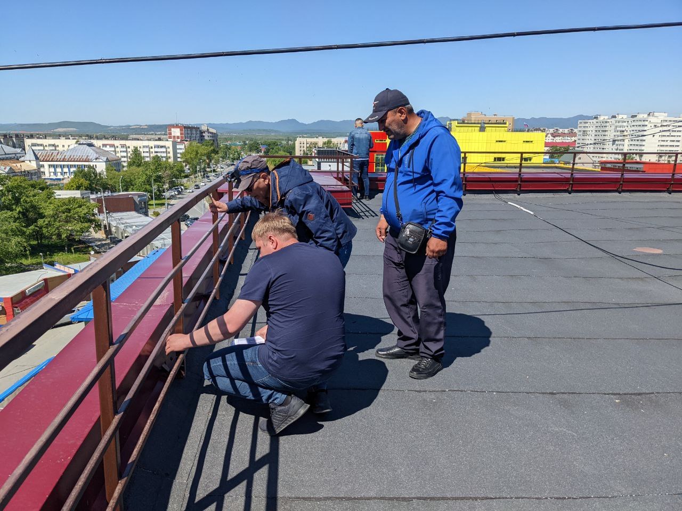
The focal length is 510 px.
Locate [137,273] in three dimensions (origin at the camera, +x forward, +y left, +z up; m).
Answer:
(5.23, 2.10, -0.18)

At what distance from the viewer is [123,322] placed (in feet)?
9.91

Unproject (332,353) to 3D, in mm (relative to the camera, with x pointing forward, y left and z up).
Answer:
(2697, 47, -519)

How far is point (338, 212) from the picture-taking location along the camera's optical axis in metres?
3.61

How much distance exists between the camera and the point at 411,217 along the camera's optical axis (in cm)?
344

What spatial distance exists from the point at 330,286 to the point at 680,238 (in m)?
7.90

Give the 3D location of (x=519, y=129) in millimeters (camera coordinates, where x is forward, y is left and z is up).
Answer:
(32375, -11387, 8027)

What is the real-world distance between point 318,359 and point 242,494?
728 millimetres

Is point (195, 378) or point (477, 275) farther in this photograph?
point (477, 275)

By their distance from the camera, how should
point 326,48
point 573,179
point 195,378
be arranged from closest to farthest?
point 195,378 < point 326,48 < point 573,179

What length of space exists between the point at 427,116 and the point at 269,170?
1.15m

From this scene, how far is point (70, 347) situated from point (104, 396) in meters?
0.95

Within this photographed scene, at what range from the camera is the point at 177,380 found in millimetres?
3135

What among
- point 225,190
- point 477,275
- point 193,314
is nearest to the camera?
point 193,314

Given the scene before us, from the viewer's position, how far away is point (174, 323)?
8.96 ft

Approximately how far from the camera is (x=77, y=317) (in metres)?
3.97

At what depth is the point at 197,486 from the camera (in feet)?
7.69

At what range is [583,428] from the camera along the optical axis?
2885 mm

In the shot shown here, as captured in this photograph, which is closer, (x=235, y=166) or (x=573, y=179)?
(x=235, y=166)

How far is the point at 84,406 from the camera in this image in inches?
86.4

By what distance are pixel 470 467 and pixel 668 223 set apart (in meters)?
8.80

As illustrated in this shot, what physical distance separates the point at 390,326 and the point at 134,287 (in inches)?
82.2
